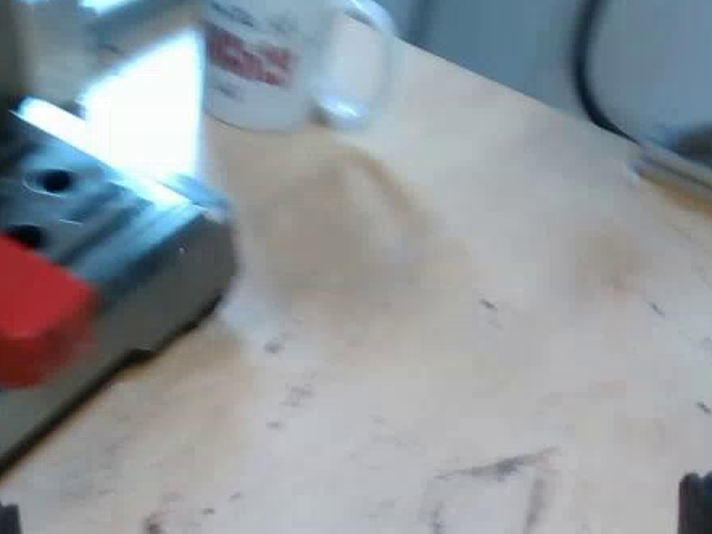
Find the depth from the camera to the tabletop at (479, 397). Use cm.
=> 45.7 cm
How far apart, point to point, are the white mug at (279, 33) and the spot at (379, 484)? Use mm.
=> 276 mm
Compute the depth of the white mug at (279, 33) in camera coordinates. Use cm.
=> 56.1 cm
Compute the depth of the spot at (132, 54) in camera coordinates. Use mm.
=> 637 mm
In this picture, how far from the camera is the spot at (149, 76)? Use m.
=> 0.620 m
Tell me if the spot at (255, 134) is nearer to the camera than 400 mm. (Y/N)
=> N
